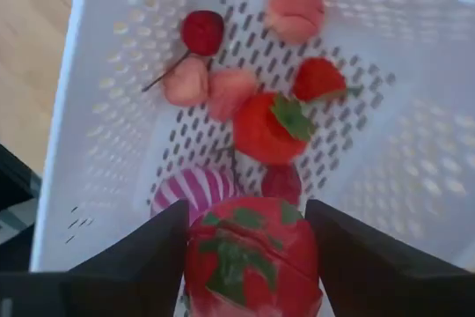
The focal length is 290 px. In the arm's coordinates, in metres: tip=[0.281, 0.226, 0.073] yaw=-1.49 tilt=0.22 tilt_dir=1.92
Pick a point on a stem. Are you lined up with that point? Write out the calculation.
Stem: at (178, 62)
Spot straight below the gripper: (251, 209)
Offset right in the picture ≈ -0.052 m
Offset up in the picture ≈ 0.046 m
Picture right, in the arm's axes = (cos(yaw), sin(yaw)) = (cos(-1.49), sin(-1.49)) = (0.081, -0.997)
Picture up, in the arm's axes = (-sin(yaw), cos(yaw)) = (0.997, 0.081)
Move = offset right × picture right + offset up × picture up = -0.052 × (0.081, -0.997) + 0.046 × (0.997, 0.081) = (0.042, 0.056) m
Target = tip + move = (0.281, 0.226) + (0.042, 0.056) = (0.323, 0.282) m
Distance to move = √(0.042² + 0.056²) = 0.070 m
Lined up (within 0.02 m)? 0.070 ≥ 0.02, so no
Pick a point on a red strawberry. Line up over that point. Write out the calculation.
Red strawberry: at (273, 125)
Spot straight below the gripper: (251, 209)
Offset right in the picture ≈ 0.004 m
Offset up in the picture ≈ 0.019 m
Picture right, in the arm's axes = (cos(yaw), sin(yaw)) = (cos(-1.49), sin(-1.49)) = (0.081, -0.997)
Picture up, in the arm's axes = (-sin(yaw), cos(yaw)) = (0.997, 0.081)
Move = offset right × picture right + offset up × picture up = 0.004 × (0.081, -0.997) + 0.019 × (0.997, 0.081) = (0.019, -0.002) m
Target = tip + move = (0.281, 0.226) + (0.019, -0.002) = (0.300, 0.224) m
Distance to move = √(0.019² + (-0.002)²) = 0.019 m
Lined up already (within 0.02 m)? 0.019 < 0.02, so yes
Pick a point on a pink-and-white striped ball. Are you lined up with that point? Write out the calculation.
Pink-and-white striped ball: at (196, 190)
Spot straight below the gripper: (251, 209)
Offset right in the picture ≈ -0.037 m
Offset up in the picture ≈ -0.020 m, ignoring height (the point only appears above the landing spot because of the viewpoint)
Picture right, in the arm's axes = (cos(yaw), sin(yaw)) = (cos(-1.49), sin(-1.49)) = (0.081, -0.997)
Picture up, in the arm's axes = (-sin(yaw), cos(yaw)) = (0.997, 0.081)
Move = offset right × picture right + offset up × picture up = -0.037 × (0.081, -0.997) + (-0.020) × (0.997, 0.081) = (-0.023, 0.035) m
Target = tip + move = (0.281, 0.226) + (-0.023, 0.035) = (0.258, 0.261) m
Distance to move = √((-0.023)² + 0.035²) = 0.042 m
Lined up (within 0.02 m)? 0.042 ≥ 0.02, so no
